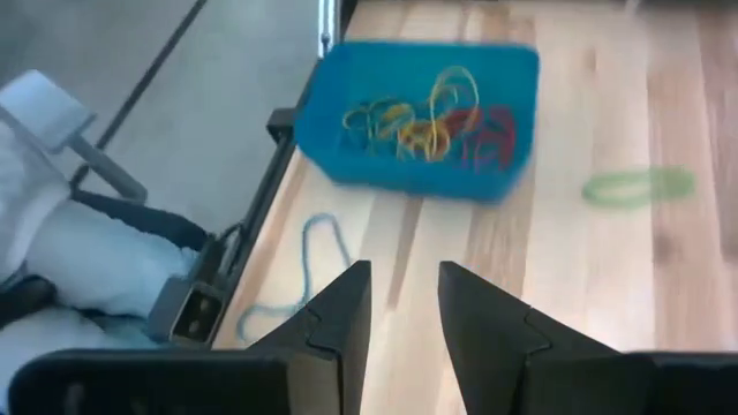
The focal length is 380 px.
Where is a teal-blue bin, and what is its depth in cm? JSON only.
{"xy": [370, 70], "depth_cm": 36.5}
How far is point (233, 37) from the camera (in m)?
1.870
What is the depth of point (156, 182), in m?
1.514
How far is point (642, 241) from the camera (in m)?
0.284
